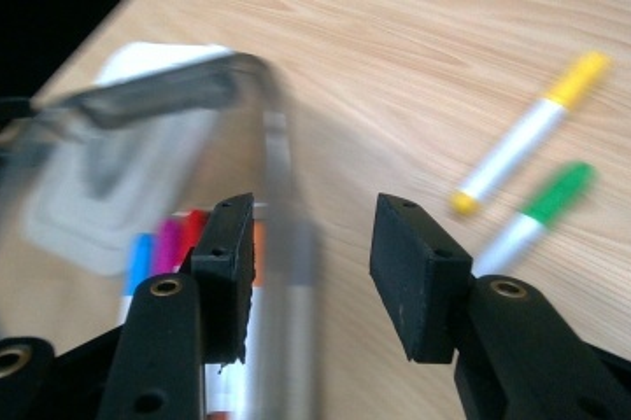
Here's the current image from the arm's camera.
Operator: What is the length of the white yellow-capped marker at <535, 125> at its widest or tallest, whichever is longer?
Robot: 134 mm.
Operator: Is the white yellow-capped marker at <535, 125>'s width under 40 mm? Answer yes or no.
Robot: Yes.
